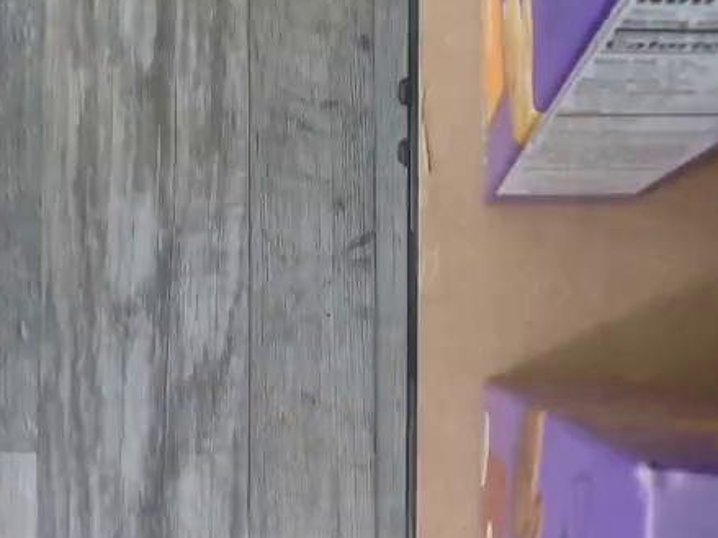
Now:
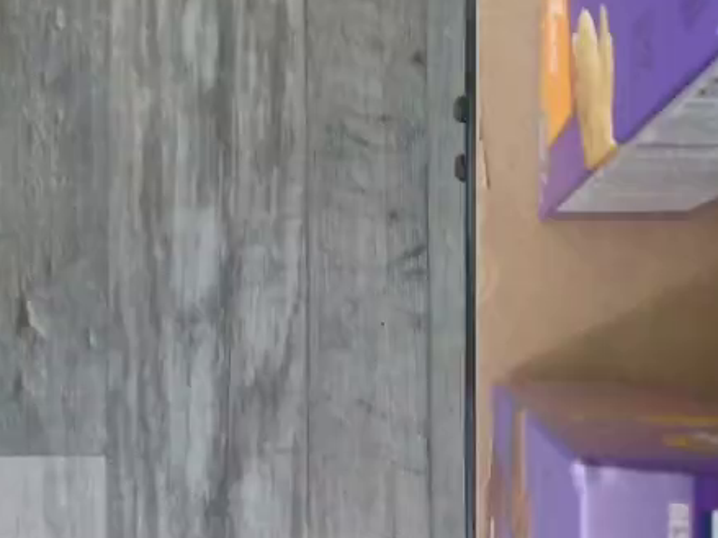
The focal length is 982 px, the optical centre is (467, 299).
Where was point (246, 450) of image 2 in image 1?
[184, 446]
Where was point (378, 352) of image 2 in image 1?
[323, 344]
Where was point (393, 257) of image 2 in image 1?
[339, 245]
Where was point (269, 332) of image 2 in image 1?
[209, 324]
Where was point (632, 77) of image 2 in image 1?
[546, 37]
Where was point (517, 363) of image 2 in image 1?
[460, 354]
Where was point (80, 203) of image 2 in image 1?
[12, 189]
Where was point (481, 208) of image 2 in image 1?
[423, 193]
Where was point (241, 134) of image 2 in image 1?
[180, 118]
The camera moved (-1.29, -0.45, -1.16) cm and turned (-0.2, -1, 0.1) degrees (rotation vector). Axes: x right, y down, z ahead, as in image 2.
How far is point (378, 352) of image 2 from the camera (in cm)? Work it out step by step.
Same point in image 1: (323, 344)
Lens distortion: small
Without the rotation = (323, 344) rotated by (0.2, 1, -0.1) degrees = (341, 341)
Parallax in x = 341 - 378 = -37 px
Pixels from centre = 341 - 467 = -126 px
Depth = (focal length × move right - pixels from centre × move ahead) / parallax = (982 × (-1.29) - (-126) × (-1.16)) / (-37) = (-1266.78 - 146.16) / (-37) = -1412.94 / (-37) = 38.2 cm
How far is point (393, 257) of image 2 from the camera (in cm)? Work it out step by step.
Same point in image 1: (339, 245)
Lens distortion: small
Without the rotation = (339, 245) rotated by (0.2, 1, -0.1) degrees = (356, 242)
Parallax in x = 356 - 393 = -37 px
Pixels from centre = 356 - 467 = -111 px
Depth = (focal length × move right - pixels from centre × move ahead) / parallax = (982 × (-1.29) - (-111) × (-1.16)) / (-37) = (-1266.78 - 128.76) / (-37) = -1395.54 / (-37) = 37.7 cm
